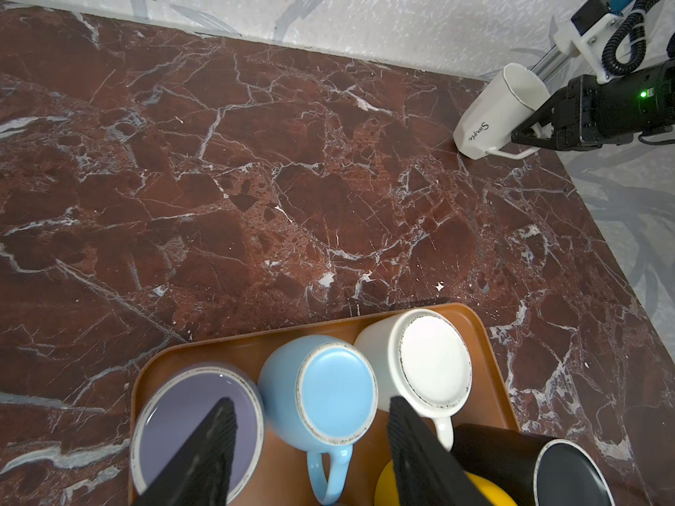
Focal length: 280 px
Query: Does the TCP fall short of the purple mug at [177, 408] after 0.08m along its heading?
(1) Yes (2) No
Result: 2
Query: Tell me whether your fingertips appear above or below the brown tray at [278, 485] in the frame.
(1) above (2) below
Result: 1
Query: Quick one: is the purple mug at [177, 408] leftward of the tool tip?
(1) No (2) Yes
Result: 2
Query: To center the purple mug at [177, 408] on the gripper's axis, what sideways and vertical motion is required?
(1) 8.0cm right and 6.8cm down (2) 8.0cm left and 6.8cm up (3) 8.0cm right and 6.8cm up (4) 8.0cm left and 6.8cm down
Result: 4
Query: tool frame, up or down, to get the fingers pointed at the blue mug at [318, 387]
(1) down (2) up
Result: 1
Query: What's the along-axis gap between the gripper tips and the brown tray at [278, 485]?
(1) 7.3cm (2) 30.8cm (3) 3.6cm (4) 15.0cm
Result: 1
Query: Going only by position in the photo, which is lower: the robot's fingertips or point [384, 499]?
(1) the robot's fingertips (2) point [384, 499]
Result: 2
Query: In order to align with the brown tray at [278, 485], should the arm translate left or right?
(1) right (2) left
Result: 2
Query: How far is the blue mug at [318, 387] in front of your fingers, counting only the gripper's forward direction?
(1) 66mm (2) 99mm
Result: 1
